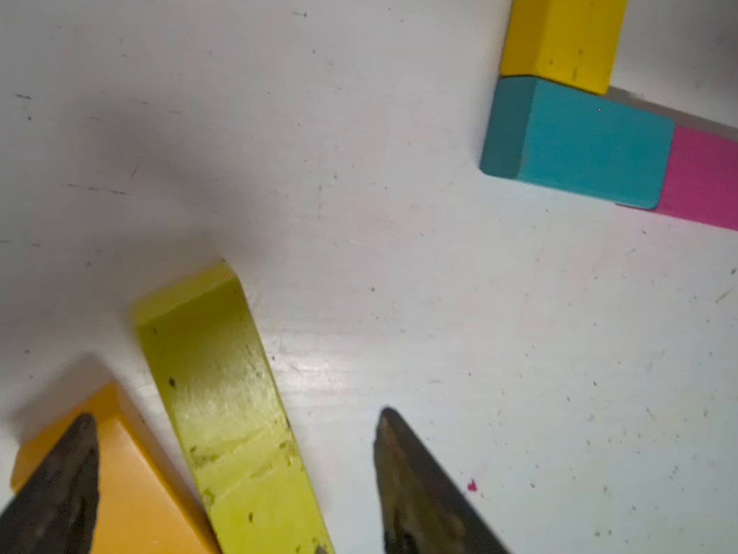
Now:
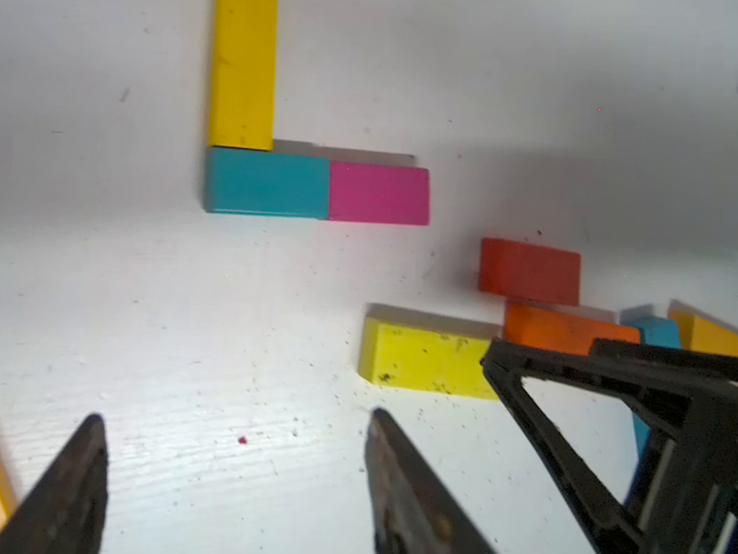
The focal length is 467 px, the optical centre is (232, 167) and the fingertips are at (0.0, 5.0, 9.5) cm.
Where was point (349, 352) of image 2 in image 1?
[613, 388]
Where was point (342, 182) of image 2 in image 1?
[683, 158]
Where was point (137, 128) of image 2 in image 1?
[411, 28]
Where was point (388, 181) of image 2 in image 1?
out of view
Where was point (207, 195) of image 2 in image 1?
[492, 149]
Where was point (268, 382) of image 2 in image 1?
[515, 416]
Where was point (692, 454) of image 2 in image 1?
out of view
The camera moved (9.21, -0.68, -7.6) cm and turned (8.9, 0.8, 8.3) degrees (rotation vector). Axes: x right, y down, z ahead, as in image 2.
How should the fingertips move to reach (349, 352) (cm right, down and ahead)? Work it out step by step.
In image 1: (613, 388)
Lens distortion: small
Without the rotation = (613, 388) rotated by (-8.9, -0.8, -8.3) degrees = (668, 417)
Disparity in x = 668 - 349 = 319 px
Pixels from centre = 668 - 232 = 436 px
Depth = (focal length · move right - pixels from centre · move ahead) / disparity = (467 · 9.21 - 436 · (-7.6)) / 319 = (4301.07 - (-3313.6)) / 319 = 7614.67 / 319 = 23.9 cm
Right of the camera ≈ 6.0 cm
Down from the camera ≈ 8.9 cm
From the fingertips = (right, down, depth) - fingertips = (6.0, 8.9, 23.9) - (0.0, 5.0, 9.5) = (6.0, 3.9, 14.4) cm
Between the fingers? no
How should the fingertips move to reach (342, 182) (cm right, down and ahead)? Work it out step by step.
In image 1: (683, 158)
Lens distortion: small
Without the rotation = (683, 158) rotated by (-8.9, -0.8, -8.3) degrees = (669, 166)
Disparity in x = 669 - 342 = 327 px
Pixels from centre = 669 - 232 = 437 px
Depth = (focal length · move right - pixels from centre · move ahead) / disparity = (467 · 9.21 - 437 · (-7.6)) / 327 = (4301.07 - (-3321.2)) / 327 = 7622.27 / 327 = 23.3 cm
Right of the camera = (x - centre x) · depth / focal length = (342 - 232) · 23.3 / 467 = 5.5 cm
Down from the camera = (y - centre y) · depth / focal length = (182 - 167) · 23.3 / 467 = 0.7 cm
From the fingertips = (right, down, depth) - fingertips = (5.5, 0.7, 23.3) - (0.0, 5.0, 9.5) = (5.5, -4.3, 13.8) cm
Between the fingers? no
